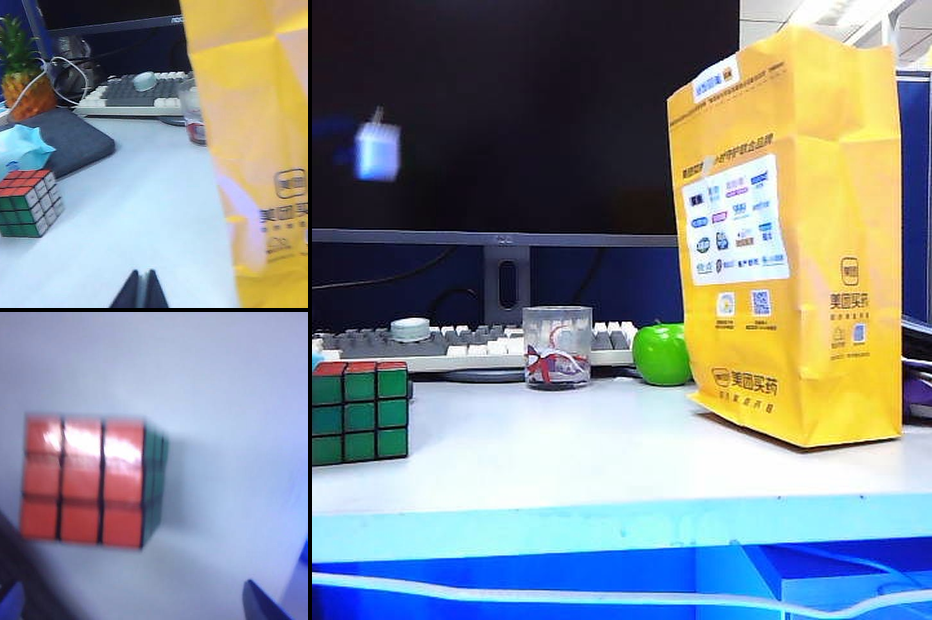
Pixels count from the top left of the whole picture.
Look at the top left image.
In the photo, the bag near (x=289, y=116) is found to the right of the gripper.
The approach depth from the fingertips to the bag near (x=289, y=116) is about 13 cm.
